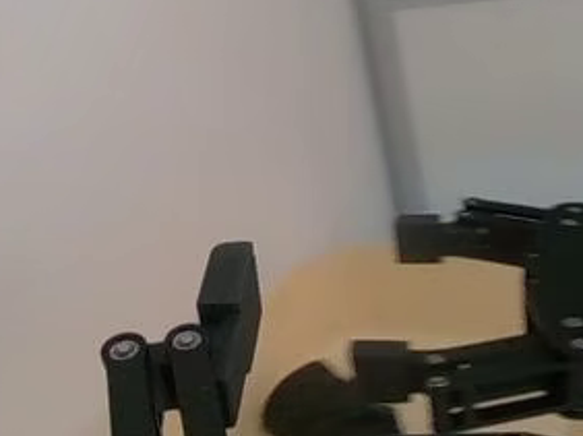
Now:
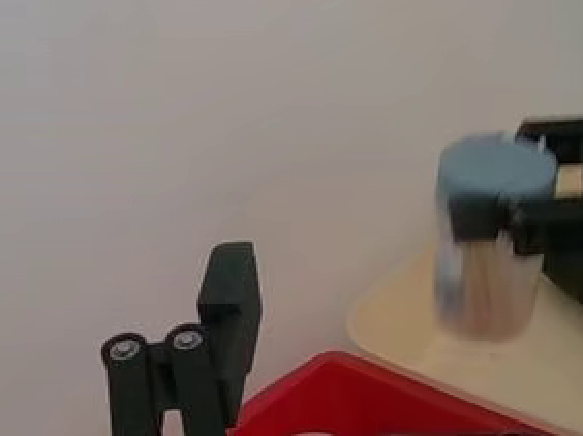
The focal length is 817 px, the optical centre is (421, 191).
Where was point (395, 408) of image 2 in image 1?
out of view
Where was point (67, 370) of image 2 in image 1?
out of view
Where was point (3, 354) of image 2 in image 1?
out of view
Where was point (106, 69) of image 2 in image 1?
out of view
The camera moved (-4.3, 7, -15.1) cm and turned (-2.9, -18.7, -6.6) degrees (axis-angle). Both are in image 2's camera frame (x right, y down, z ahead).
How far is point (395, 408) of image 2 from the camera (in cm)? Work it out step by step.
Match in image 1: out of view, so can't triangulate
Depth ≈ 48.9 cm
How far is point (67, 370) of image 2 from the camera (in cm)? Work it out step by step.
Match in image 1: out of view, so can't triangulate
Depth ≈ 45.5 cm
